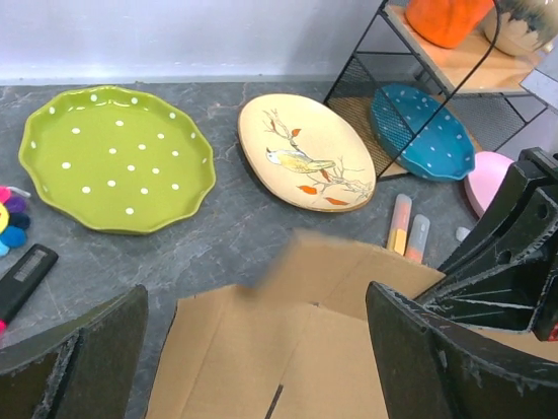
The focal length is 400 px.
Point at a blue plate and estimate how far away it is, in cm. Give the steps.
Position in the image: (441, 154)
Opposite edges: (374, 93), (466, 174)
Size in the image = sqrt((466 - 374)^2 + (174 - 93)^2) = 123 px
Real size: about 19.2 cm
Depth = focal length * real size / size in the image = 400 * 19.2 / 123 = 62.4 cm
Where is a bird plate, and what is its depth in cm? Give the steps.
Position in the image: (303, 151)
Opposite edges: (252, 100), (359, 207)
Size in the image = sqrt((359 - 252)^2 + (207 - 100)^2) = 151 px
Real size: about 20.1 cm
Depth = focal length * real size / size in the image = 400 * 20.1 / 151 = 53.2 cm
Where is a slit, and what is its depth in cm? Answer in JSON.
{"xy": [279, 393], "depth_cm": 26.1}
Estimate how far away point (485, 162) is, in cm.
67.1
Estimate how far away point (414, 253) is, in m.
0.51
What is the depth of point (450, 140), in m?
0.66
